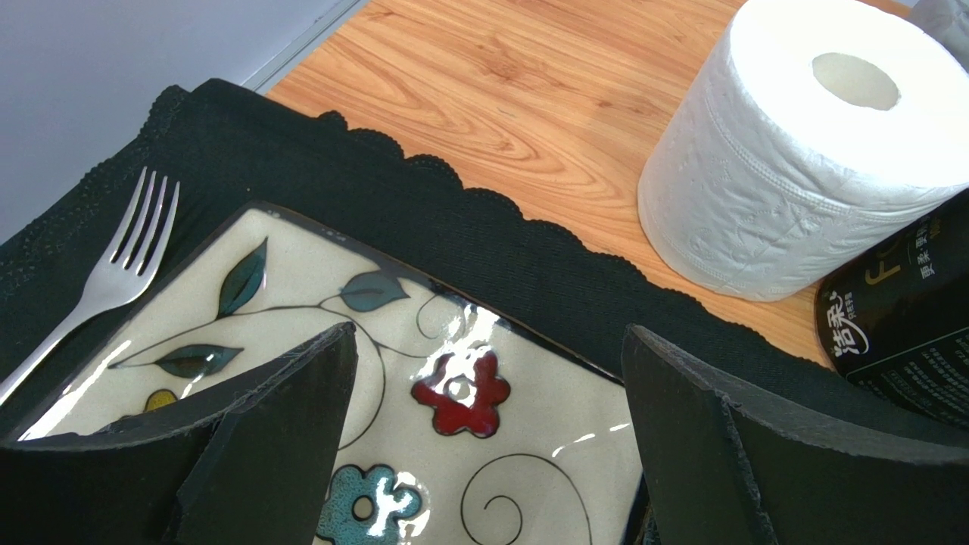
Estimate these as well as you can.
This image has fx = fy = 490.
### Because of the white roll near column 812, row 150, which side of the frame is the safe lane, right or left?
Left

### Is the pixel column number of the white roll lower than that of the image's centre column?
No

